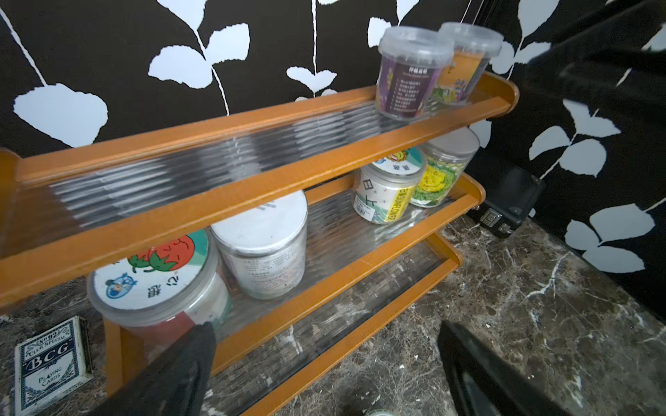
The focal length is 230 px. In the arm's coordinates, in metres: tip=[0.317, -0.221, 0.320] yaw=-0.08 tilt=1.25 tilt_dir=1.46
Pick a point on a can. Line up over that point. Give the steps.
Can: pixel (260, 237)
Where the gripper would land: (306, 413)
Gap right in the picture ≈ -0.048 m
Gap up in the picture ≈ 0.079 m
Picture right, in the arm's axes = (cos(yaw), sin(yaw)) = (cos(-0.08), sin(-0.08)) = (0.997, -0.080)
Picture up, in the arm's axes = (-sin(yaw), cos(yaw)) = (0.080, 0.997)
Move = gap right × picture right + gap up × picture up = -0.048 × (0.997, -0.080) + 0.079 × (0.080, 0.997) = (-0.042, 0.083) m
New position = tip + move = (0.317, -0.221) + (-0.042, 0.083) = (0.275, -0.138) m
Length of the move = √((-0.042)² + 0.083²) = 0.093 m
Lined up to begin with (within 0.02 m)? 0.093 ≥ 0.02, so no
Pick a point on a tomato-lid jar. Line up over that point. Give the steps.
Tomato-lid jar: pixel (160, 292)
Where the gripper would land: (306, 413)
Gap right in the picture ≈ -0.111 m
Gap up in the picture ≈ 0.041 m
Picture right, in the arm's axes = (cos(yaw), sin(yaw)) = (cos(-0.08), sin(-0.08)) = (0.997, -0.080)
Picture up, in the arm's axes = (-sin(yaw), cos(yaw)) = (0.080, 0.997)
Move = gap right × picture right + gap up × picture up = -0.111 × (0.997, -0.080) + 0.041 × (0.080, 0.997) = (-0.107, 0.050) m
New position = tip + move = (0.317, -0.221) + (-0.107, 0.050) = (0.210, -0.171) m
Length of the move = √((-0.107)² + 0.050²) = 0.118 m
Lined up to begin with (within 0.02 m)? 0.118 ≥ 0.02, so no
